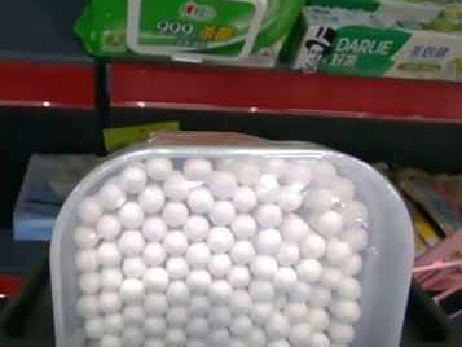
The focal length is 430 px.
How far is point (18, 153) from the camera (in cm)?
87.2
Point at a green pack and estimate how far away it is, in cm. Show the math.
Pixel: (185, 27)
Endpoints: (75, 31), (289, 31)
Apparent span = 289 - 75 = 214 px
Real span ≈ 20.4 cm
Depth = focal length × real span / apparent span = 430 × 20.4 / 214 = 41.0 cm
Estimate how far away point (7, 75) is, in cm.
40.9
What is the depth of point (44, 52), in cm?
41.0
